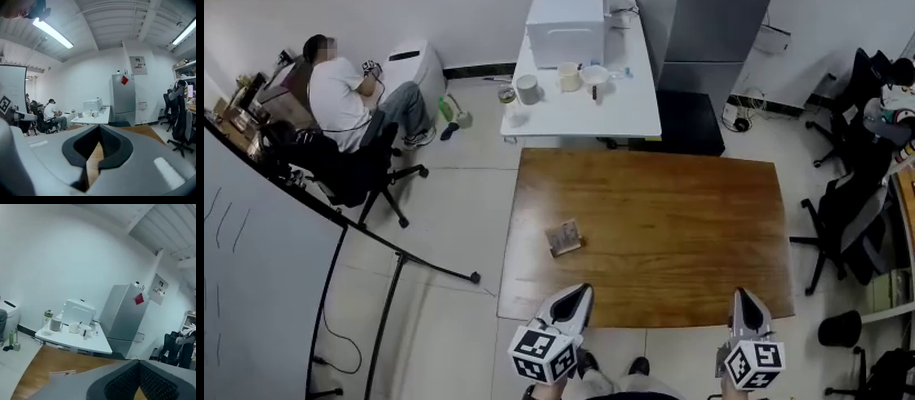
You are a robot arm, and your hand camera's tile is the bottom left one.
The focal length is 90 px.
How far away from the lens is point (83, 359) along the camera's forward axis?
56.3 centimetres

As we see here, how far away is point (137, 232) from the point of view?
1.767 m

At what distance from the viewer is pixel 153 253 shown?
186.1 centimetres

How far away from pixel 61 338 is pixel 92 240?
5.807 ft

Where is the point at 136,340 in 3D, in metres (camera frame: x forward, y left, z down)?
(1.742, -0.786, 0.836)

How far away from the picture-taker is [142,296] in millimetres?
1320

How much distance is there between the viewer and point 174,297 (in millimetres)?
1816

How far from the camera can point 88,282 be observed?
1.772 m

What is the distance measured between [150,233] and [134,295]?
159.2 centimetres

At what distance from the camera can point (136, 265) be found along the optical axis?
1819mm

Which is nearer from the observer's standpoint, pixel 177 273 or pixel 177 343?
pixel 177 343

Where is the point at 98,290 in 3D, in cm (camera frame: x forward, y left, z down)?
(179.2, -1.3, -22.0)

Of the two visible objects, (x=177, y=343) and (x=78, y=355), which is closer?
(x=78, y=355)

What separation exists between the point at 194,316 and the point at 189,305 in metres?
0.490

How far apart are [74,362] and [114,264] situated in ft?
5.736

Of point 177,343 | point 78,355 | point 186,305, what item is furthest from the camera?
point 186,305

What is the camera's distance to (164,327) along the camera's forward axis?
1854 mm

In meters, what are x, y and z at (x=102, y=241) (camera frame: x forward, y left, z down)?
(1.743, -0.008, -1.191)

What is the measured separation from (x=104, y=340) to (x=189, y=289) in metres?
3.269

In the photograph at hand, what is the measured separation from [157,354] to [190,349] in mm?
1508

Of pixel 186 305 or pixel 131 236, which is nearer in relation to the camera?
pixel 131 236

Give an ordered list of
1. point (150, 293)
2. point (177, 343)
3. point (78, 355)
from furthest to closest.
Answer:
point (150, 293) > point (177, 343) > point (78, 355)

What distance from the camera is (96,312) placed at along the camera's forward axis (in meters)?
1.811
